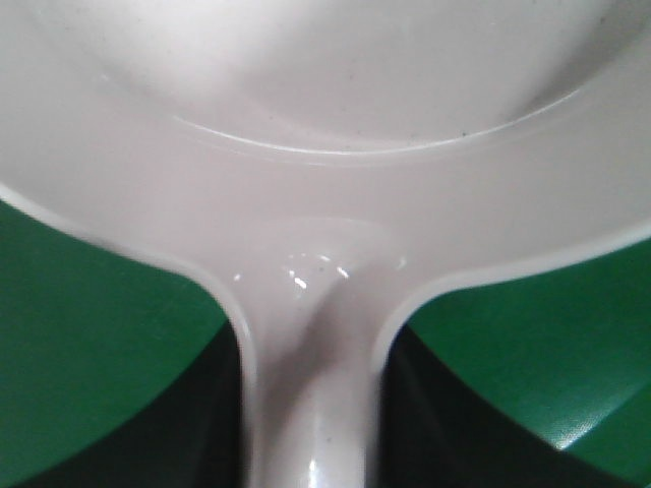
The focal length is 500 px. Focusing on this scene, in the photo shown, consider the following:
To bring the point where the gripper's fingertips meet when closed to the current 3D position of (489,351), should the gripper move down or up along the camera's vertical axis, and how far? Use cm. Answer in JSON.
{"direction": "down", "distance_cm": 2.8}

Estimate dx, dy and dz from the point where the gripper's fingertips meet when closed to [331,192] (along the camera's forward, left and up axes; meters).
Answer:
(0.019, -0.005, 0.038)

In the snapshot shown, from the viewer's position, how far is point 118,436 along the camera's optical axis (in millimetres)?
69

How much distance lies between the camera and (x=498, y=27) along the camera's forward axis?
113 mm

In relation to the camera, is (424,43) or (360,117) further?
(360,117)

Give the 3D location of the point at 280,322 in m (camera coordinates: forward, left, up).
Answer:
(0.105, 0.007, -0.021)

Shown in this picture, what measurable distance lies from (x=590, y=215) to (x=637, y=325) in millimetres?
134

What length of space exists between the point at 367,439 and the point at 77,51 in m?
0.108

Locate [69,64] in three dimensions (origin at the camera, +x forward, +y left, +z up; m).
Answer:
(0.123, 0.058, 0.038)

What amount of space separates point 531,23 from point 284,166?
0.073 metres

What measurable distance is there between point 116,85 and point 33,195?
0.042 m

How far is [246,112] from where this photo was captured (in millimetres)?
156

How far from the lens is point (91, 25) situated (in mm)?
118

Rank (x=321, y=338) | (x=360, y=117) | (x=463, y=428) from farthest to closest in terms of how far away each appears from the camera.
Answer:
1. (x=360, y=117)
2. (x=321, y=338)
3. (x=463, y=428)

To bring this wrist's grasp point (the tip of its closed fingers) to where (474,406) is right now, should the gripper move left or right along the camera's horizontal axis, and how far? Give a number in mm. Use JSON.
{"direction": "right", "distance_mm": 24}

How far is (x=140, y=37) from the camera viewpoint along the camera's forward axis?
120 millimetres

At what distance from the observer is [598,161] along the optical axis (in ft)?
0.341

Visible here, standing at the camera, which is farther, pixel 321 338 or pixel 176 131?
pixel 176 131

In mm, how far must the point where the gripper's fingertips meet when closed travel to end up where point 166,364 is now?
143

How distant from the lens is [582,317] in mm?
207

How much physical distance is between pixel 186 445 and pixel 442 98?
3.66 inches

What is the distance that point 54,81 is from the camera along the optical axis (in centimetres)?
12.1

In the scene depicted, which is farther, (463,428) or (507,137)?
(507,137)

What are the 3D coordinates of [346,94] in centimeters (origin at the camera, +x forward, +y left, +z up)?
(14.7, -1.0, 3.7)

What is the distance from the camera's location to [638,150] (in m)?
0.100

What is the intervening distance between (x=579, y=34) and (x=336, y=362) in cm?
8.8

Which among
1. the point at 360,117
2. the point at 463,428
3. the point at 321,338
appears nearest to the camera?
the point at 463,428
